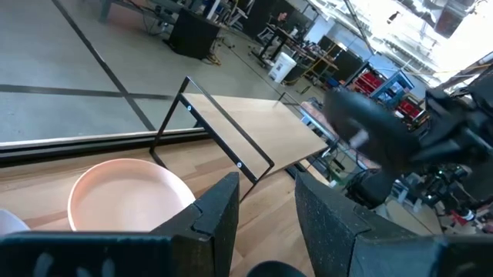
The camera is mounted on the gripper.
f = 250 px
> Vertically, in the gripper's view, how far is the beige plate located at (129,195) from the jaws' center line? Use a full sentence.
In the wrist view, the vertical jog that puts the tool tip in line with the beige plate is 157 mm down.
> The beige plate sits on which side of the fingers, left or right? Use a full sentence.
Relative to my fingers, the beige plate is on my left.
